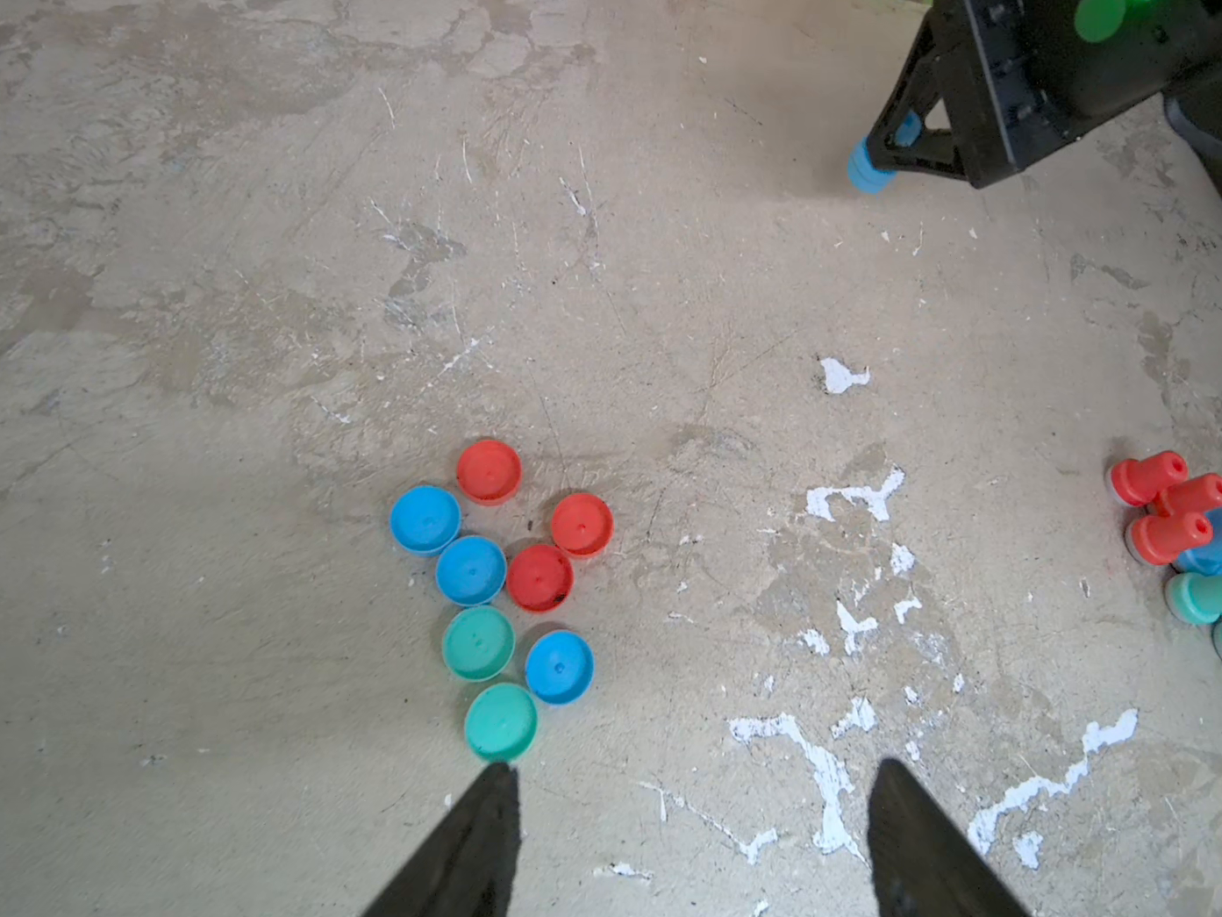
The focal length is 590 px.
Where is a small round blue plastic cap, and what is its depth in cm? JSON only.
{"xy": [559, 662], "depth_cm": 23.2}
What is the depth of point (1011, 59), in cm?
20.6
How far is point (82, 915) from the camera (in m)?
0.178
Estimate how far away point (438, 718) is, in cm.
22.0
